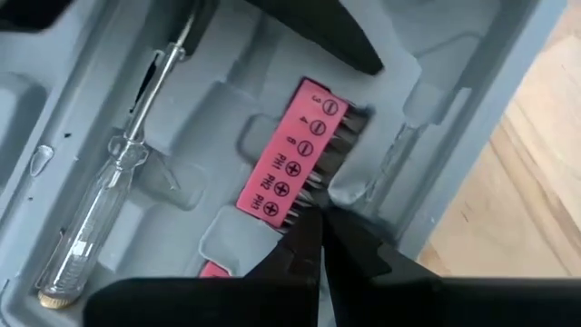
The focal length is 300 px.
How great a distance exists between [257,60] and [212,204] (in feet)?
0.172

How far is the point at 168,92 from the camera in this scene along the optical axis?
0.101 m

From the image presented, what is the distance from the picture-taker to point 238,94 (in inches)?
3.96

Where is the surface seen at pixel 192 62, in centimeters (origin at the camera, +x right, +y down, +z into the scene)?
(-3.4, -3.5, 10.0)

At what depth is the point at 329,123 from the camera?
0.095 m

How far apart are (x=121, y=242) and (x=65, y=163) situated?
34 millimetres

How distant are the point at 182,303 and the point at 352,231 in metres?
0.054

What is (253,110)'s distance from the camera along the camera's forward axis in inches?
3.97

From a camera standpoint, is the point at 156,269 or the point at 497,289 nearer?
the point at 497,289

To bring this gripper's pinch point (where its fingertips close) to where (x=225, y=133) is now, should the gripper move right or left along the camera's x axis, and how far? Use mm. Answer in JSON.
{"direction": "left", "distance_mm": 34}

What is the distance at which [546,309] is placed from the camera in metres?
0.035

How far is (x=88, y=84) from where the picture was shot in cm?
9.7

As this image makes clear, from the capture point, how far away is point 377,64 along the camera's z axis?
9.0 cm

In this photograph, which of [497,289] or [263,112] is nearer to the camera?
[497,289]

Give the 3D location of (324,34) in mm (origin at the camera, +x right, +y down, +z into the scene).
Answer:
(9, -37, 83)

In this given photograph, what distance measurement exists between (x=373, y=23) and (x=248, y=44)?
0.042 meters

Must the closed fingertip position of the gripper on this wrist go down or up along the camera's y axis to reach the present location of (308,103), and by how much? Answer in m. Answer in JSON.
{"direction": "up", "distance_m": 0.039}

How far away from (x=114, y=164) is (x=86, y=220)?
2.3 centimetres

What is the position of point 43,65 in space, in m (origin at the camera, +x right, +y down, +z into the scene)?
(-0.093, -0.037, 0.109)

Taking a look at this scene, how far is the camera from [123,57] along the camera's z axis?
3.73 inches

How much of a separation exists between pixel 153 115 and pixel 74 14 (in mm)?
47

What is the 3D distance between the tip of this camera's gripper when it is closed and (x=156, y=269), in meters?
0.065

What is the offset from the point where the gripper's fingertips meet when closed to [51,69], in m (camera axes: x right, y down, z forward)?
(-0.101, -0.054, 0.000)

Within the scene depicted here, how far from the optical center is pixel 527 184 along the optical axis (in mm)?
90
